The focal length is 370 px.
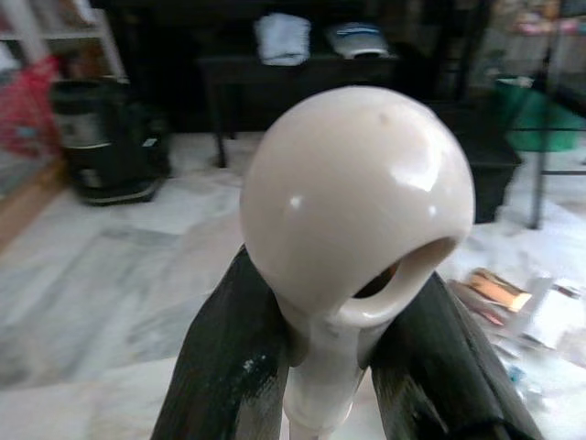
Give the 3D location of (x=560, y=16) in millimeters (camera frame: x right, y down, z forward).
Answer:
(775, -584, 1098)

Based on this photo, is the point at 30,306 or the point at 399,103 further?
the point at 30,306

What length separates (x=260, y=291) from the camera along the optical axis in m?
0.066

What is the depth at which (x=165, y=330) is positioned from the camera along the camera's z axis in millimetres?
930

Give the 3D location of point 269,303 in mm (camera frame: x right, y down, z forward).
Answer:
(-5, 15, 66)

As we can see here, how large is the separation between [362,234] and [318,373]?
1.44 inches

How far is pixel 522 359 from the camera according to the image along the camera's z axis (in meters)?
0.856

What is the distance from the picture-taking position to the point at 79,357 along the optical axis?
2.897 feet

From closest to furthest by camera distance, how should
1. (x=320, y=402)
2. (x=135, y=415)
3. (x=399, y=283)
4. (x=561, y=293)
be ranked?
(x=399, y=283) → (x=320, y=402) → (x=135, y=415) → (x=561, y=293)

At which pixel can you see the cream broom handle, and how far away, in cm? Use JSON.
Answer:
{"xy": [357, 201], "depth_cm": 5.8}

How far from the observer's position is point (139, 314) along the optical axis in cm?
96.7

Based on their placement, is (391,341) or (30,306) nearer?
(391,341)

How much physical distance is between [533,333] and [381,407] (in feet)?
3.221

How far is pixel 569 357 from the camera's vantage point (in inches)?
33.90

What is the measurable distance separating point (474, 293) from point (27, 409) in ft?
3.627

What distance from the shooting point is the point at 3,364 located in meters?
0.876

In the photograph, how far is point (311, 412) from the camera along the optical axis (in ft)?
0.337
